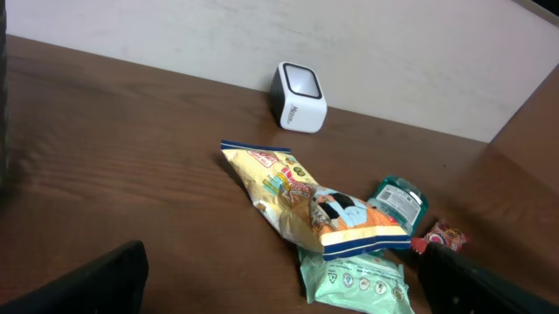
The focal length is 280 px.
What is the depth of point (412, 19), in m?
0.614
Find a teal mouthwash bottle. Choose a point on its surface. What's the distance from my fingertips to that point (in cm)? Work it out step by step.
Where the fingertips would meet: pixel (278, 257), depth ≈ 9.5 cm
Teal mouthwash bottle: pixel (403, 201), depth ≈ 39.0 cm
Forward = object depth − fingertip depth = 39.0 − 9.5 = 29.5 cm
Right of the fingertips ≈ 16.8 cm
Down from the fingertips ≈ 2.8 cm
Total distance = √(forward² + right² + down²) = √(29.5² + 16.8² + 2.8²) = 34.1 cm
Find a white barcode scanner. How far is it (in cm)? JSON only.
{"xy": [300, 108], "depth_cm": 49.3}
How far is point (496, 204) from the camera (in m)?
0.587
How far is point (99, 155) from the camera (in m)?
0.315
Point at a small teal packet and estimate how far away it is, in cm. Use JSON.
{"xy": [355, 283], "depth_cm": 26.3}
